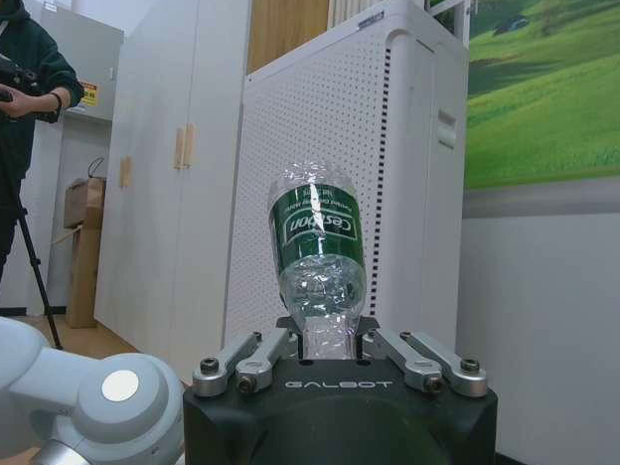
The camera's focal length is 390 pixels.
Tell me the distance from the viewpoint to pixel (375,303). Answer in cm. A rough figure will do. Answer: Pixel (375,303) sits about 72 cm away.
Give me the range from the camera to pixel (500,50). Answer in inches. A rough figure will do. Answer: 44 in, roughly.
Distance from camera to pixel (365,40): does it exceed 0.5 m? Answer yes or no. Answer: yes
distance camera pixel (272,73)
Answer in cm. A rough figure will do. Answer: The camera is 104 cm from pixel (272,73).
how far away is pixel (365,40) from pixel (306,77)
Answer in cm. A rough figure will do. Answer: Best guess: 18 cm.
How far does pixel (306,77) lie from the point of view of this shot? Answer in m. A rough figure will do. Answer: Estimated at 0.93 m.
